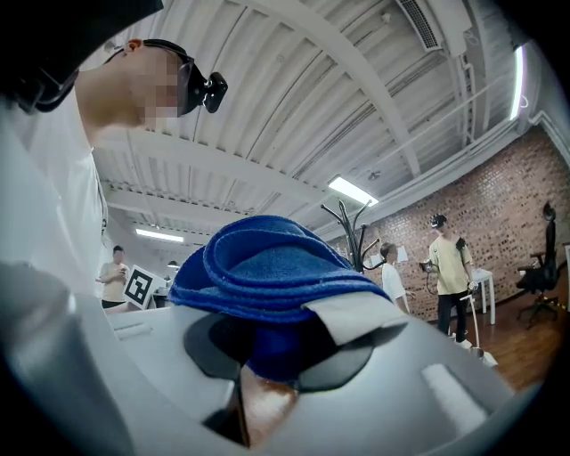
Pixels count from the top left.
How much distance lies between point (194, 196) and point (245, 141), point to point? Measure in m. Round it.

Approximately 1.5 m

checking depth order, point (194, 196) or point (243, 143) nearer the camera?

Point (243, 143)

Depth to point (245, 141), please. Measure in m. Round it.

Approximately 1.4 m

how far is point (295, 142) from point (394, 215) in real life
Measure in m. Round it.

Approximately 2.4 m

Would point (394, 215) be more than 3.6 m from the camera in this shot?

No

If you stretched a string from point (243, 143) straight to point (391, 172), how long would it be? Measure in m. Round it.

Approximately 2.5 m

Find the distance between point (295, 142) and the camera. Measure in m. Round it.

Approximately 1.5 m

